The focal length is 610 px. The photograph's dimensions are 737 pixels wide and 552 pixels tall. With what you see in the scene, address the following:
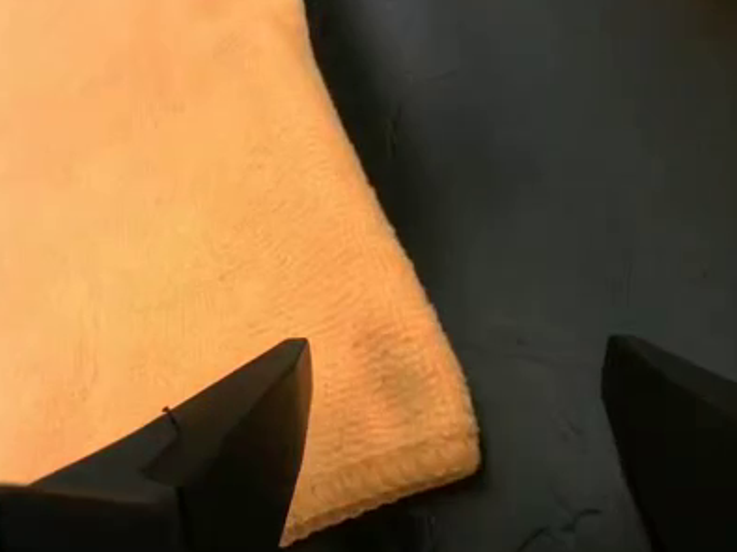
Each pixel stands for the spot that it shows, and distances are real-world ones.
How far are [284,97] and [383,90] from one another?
2.5 centimetres

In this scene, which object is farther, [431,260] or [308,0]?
[308,0]

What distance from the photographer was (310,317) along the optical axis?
0.122m

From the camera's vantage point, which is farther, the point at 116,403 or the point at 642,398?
the point at 116,403

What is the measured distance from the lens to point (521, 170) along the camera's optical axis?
0.400ft

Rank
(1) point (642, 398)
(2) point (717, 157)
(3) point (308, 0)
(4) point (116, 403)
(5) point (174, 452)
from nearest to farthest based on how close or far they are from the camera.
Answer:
1. (5) point (174, 452)
2. (1) point (642, 398)
3. (2) point (717, 157)
4. (4) point (116, 403)
5. (3) point (308, 0)

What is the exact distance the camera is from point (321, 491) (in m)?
0.106

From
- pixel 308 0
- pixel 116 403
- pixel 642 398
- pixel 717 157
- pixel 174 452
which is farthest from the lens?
pixel 308 0

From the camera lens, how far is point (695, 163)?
0.111 metres

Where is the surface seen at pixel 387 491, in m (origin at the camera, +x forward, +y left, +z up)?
(0.103, -0.003, -0.037)

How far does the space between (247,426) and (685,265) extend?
0.079 m

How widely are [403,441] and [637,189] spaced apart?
6.4cm

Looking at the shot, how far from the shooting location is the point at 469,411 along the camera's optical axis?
10.5cm

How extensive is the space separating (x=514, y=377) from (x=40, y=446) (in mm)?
101

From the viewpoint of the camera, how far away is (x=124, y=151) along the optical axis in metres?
0.163

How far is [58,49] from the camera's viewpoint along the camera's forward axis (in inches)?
7.51

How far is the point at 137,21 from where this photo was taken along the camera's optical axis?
0.602 feet

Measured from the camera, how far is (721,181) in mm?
108

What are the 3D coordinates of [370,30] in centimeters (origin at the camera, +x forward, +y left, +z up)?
(15.4, -0.1, 6.3)

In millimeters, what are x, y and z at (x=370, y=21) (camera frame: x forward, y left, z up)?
(156, -1, 67)

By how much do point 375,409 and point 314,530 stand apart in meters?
0.023

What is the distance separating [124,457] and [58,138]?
13.9 cm

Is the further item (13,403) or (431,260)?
(13,403)
